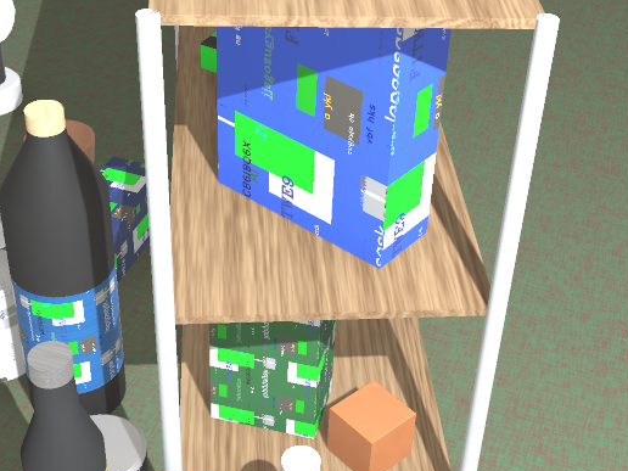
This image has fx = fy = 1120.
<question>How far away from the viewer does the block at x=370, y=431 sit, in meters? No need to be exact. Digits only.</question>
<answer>0.97</answer>
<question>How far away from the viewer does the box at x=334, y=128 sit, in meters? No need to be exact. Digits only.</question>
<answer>0.82</answer>
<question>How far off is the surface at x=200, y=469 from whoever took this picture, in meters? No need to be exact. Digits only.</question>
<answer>1.00</answer>
